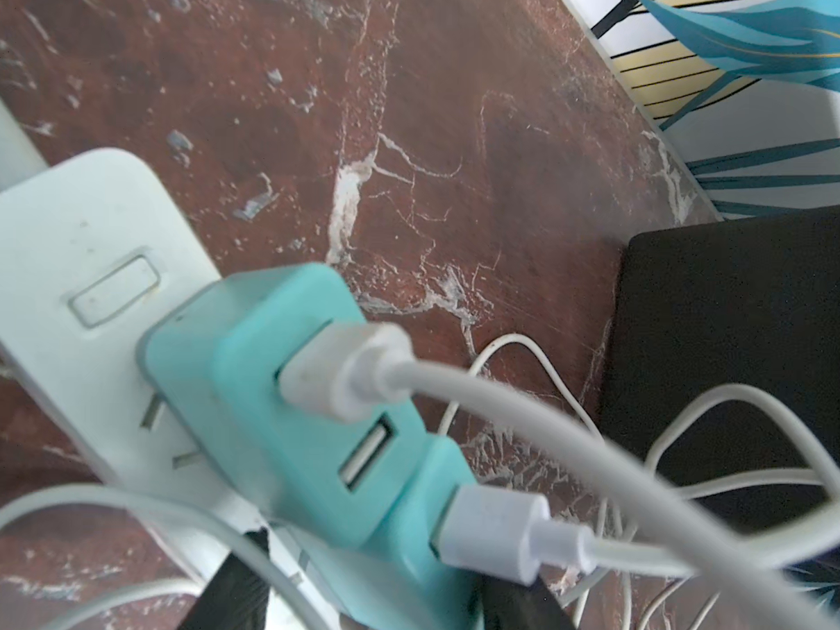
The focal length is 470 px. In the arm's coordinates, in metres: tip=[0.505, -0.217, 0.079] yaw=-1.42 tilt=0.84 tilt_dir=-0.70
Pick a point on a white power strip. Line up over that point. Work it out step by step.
White power strip: at (73, 259)
Where the gripper would land: (369, 548)
Error right in the image ≈ -0.048 m
Error up in the image ≈ 0.055 m
Image right, in the arm's axes = (cos(yaw), sin(yaw)) = (cos(-1.42), sin(-1.42)) = (0.150, -0.989)
Image up, in the arm's axes = (-sin(yaw), cos(yaw)) = (0.989, 0.150)
Move = error right × image right + error up × image up = -0.048 × (0.150, -0.989) + 0.055 × (0.989, 0.150) = (0.047, 0.056) m
Target = tip + move = (0.505, -0.217) + (0.047, 0.056) = (0.552, -0.161) m
Distance to move = √(0.047² + 0.056²) = 0.073 m
Lined up already (within 0.02 m)? 0.073 ≥ 0.02, so no
